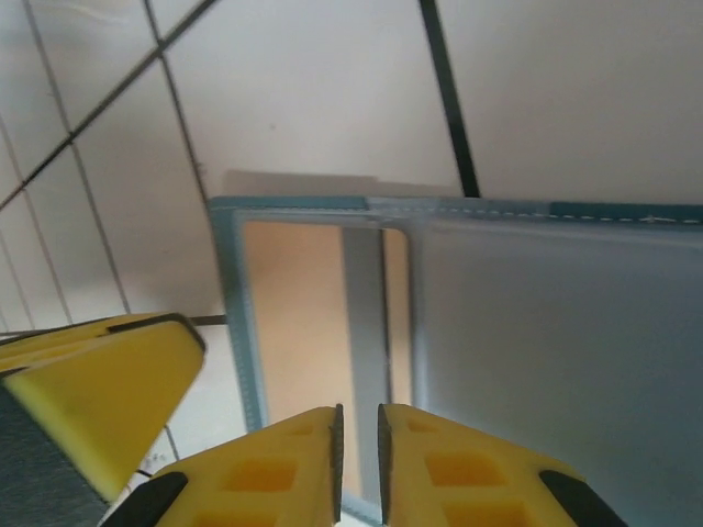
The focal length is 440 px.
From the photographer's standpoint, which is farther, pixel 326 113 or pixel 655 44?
pixel 326 113

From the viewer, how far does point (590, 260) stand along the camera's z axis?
78 mm

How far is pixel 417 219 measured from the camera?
101mm

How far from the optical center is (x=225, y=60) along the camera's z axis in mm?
132

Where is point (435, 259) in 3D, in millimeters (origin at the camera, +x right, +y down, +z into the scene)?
(19, -2, 96)

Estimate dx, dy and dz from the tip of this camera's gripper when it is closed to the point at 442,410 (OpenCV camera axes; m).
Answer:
(0.020, 0.000, 0.013)

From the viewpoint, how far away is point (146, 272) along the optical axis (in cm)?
20.2

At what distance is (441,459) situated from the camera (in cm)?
7.0

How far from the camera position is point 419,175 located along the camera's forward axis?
101 mm

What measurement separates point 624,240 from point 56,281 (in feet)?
1.071

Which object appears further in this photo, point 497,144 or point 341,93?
point 341,93

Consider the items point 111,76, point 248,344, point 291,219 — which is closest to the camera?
point 291,219

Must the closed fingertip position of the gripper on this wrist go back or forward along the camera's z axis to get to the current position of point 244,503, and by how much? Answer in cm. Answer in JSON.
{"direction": "back", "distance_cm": 3.6}

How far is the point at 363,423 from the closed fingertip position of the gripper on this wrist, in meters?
0.031

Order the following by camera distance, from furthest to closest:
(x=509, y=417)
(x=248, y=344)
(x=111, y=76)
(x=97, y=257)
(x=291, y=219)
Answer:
(x=97, y=257)
(x=111, y=76)
(x=248, y=344)
(x=291, y=219)
(x=509, y=417)

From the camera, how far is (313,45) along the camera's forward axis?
11.0 cm

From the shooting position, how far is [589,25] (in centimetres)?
7.3

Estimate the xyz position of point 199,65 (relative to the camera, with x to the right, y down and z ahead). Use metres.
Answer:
(-0.049, -0.066, 0.140)

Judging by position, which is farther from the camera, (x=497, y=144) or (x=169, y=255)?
(x=169, y=255)

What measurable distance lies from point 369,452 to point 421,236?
6.7 centimetres

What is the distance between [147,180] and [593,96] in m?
0.164

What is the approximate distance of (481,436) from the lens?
7.3 cm

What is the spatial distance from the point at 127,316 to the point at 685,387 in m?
0.146

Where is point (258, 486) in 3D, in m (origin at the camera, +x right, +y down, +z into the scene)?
(-0.015, 0.036, 0.072)

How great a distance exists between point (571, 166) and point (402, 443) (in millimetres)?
59

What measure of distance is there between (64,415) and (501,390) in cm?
9.3

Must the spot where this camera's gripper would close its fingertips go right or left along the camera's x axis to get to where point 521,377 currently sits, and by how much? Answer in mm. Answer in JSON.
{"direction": "right", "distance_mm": 34}
